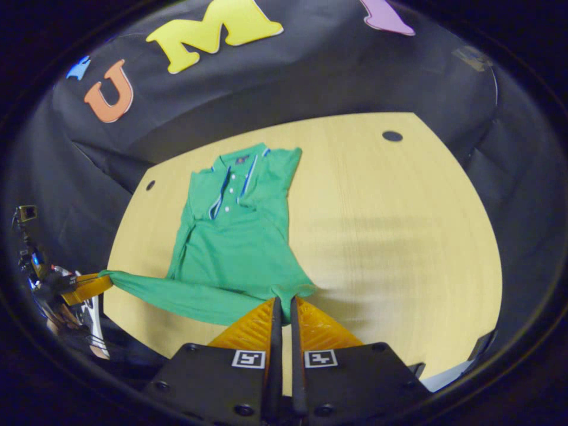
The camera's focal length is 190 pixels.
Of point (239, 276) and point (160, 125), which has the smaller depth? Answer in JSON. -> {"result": "point (239, 276)"}
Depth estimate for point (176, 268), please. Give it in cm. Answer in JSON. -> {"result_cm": 33.7}
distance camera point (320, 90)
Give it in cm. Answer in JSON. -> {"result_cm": 41.8}
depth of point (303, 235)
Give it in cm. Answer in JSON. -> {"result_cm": 31.2}
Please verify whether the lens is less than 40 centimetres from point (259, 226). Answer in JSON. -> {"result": true}
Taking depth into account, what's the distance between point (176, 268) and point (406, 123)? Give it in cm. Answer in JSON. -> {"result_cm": 71.7}
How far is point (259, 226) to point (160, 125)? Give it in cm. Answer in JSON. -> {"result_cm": 56.9}
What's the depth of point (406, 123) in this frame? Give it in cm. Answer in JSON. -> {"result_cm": 40.4}
